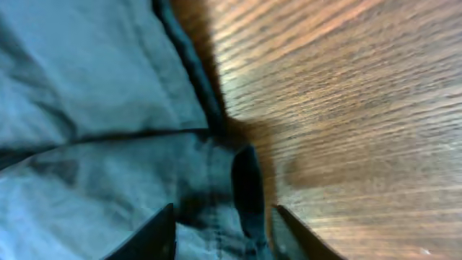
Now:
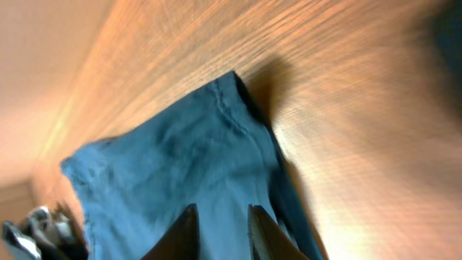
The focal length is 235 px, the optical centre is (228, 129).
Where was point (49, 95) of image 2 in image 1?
out of view
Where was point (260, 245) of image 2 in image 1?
on the gripper
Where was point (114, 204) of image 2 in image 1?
out of view
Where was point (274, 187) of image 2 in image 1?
moved
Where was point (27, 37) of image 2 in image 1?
out of view
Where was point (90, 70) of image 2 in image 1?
out of view
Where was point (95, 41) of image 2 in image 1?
out of view
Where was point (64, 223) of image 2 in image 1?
out of view
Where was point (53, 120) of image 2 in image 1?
out of view
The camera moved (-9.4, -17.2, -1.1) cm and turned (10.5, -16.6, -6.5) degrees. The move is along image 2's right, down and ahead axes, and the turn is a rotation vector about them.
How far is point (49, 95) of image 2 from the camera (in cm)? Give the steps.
In image 1: out of view, so can't triangulate
Estimated depth ≈ 35.9 cm
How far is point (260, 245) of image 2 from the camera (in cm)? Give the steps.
In image 1: it moves with the camera, so can't triangulate
Estimated depth ≈ 7.1 cm
